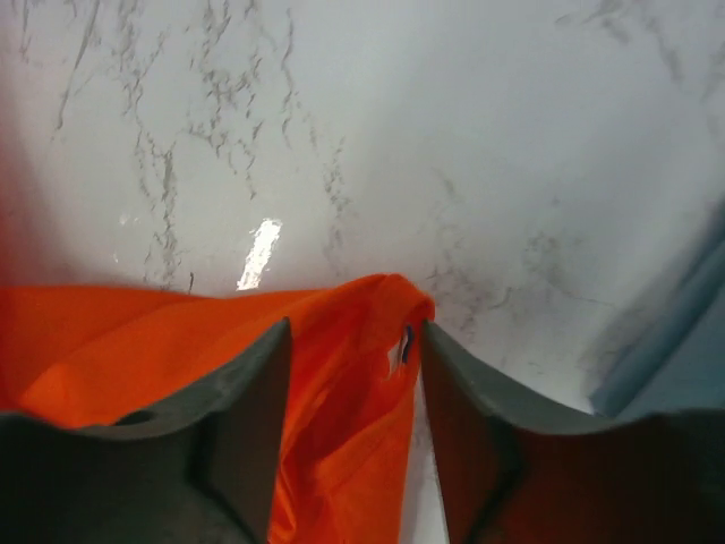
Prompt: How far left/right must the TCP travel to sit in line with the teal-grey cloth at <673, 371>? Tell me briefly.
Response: Approximately 0.117 meters right.

